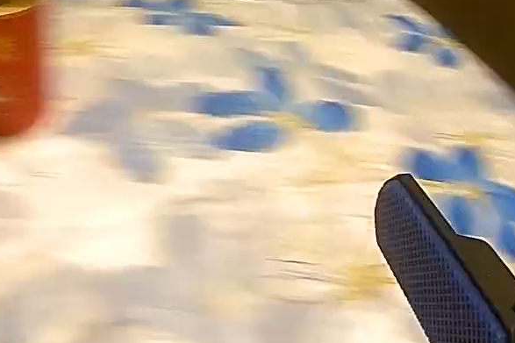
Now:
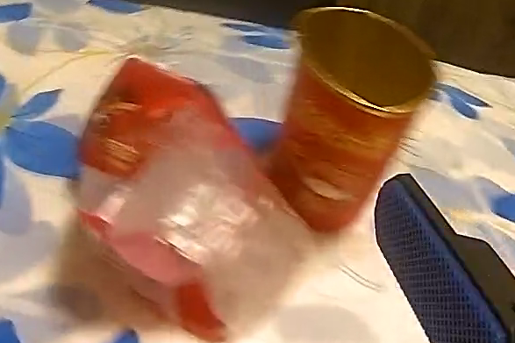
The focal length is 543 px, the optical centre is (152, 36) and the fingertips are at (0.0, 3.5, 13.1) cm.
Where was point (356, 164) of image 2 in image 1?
out of view
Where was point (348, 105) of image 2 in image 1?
out of view
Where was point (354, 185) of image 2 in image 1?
[10, 88]
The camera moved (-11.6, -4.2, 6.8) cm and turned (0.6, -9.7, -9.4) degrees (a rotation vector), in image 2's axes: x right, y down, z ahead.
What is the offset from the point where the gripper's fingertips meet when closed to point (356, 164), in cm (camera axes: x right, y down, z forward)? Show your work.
In image 1: out of view, so can't triangulate
Estimated depth ~ 19.8 cm
Right of the camera ~ 8.0 cm
Down from the camera ~ 5.0 cm
Offset = (right, down, depth) - fingertips = (8.0, 5.0, 19.8) - (0.0, 3.5, 13.1) = (8.0, 1.5, 6.7) cm
Between the fingers? no
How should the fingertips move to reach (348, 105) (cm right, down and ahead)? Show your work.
In image 1: out of view, so can't triangulate
Estimated depth ~ 18.7 cm
Right of the camera ~ 7.1 cm
Down from the camera ~ 2.5 cm
Offset = (right, down, depth) - fingertips = (7.1, 2.5, 18.7) - (0.0, 3.5, 13.1) = (7.1, -1.0, 5.6) cm
Between the fingers? no
